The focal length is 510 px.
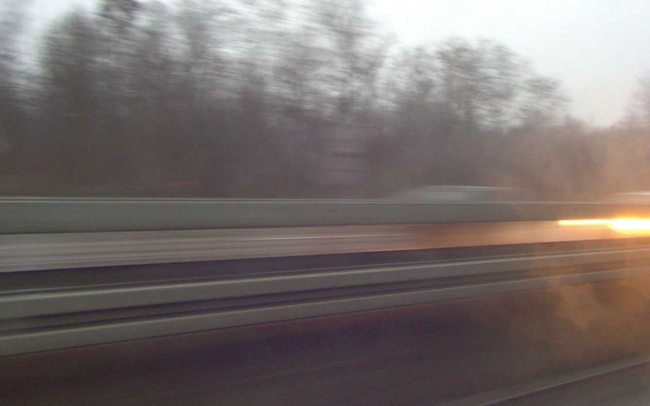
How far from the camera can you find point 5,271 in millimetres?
3483

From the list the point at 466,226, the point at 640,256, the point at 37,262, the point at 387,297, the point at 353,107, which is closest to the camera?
the point at 37,262

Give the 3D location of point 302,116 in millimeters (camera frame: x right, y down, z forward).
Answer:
(-1463, -5498, 33400)

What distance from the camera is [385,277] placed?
4.07 metres

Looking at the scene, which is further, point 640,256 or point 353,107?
point 353,107

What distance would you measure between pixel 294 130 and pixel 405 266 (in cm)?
2795

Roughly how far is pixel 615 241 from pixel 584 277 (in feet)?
5.46

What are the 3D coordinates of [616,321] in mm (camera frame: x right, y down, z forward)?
(2872, 1118, 4968)

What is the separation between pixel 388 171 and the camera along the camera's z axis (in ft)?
122

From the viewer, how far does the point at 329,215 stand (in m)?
4.02

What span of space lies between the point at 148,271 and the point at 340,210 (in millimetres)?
1471

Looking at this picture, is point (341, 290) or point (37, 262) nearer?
point (37, 262)

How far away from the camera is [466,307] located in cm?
519

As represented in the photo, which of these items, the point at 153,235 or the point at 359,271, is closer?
the point at 153,235

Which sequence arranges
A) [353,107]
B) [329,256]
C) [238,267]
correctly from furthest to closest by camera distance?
[353,107]
[329,256]
[238,267]

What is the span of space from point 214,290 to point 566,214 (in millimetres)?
3967

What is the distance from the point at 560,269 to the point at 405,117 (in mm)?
49538

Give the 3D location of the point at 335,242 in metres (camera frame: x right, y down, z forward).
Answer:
(0.09, 0.33, 4.47)

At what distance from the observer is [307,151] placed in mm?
33123

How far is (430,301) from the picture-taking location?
483 centimetres

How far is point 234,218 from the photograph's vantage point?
12.0 feet

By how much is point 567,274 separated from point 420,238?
1.66 m

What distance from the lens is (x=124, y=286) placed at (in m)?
3.35
